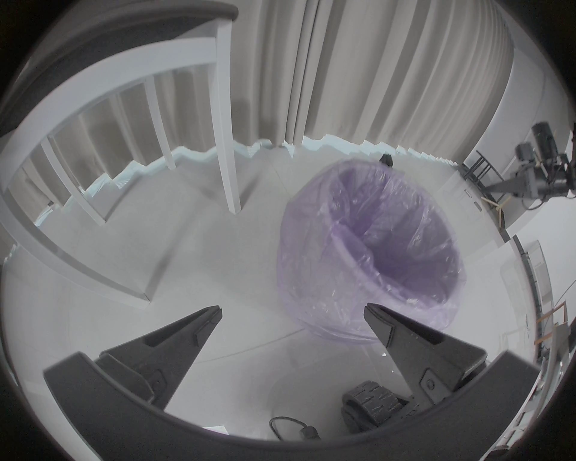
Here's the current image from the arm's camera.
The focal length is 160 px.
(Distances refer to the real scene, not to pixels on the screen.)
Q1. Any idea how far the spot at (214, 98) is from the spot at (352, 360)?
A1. About 556 mm.

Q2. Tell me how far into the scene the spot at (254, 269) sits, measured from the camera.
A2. About 346 mm.

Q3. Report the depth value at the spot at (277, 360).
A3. About 248 mm.

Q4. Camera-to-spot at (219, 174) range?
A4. About 511 mm.

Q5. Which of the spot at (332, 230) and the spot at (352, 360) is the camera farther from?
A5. The spot at (352, 360).

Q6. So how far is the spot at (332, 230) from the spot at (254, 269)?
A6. About 251 mm.

